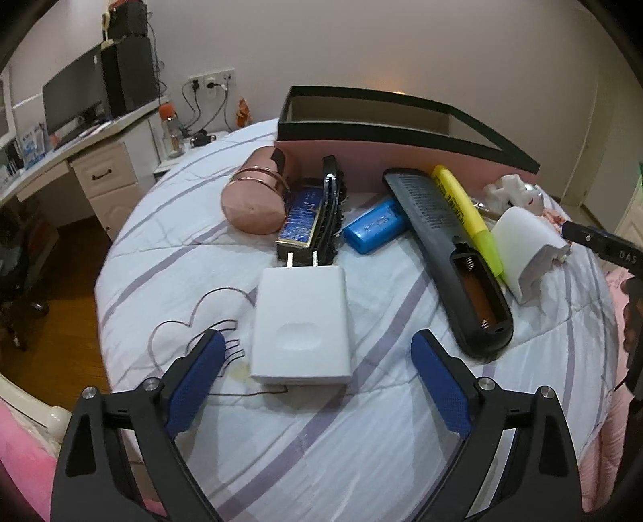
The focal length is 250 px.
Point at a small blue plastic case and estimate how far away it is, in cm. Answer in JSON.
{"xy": [376, 227], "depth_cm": 14.9}
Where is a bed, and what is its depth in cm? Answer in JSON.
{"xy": [362, 442], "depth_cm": 7.6}
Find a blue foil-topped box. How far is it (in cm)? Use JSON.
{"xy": [302, 217], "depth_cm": 15.0}
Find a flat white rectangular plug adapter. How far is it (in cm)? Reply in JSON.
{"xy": [300, 321], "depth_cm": 9.0}
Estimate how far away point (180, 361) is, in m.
0.076
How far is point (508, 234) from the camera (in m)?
0.124
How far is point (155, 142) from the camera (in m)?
0.830
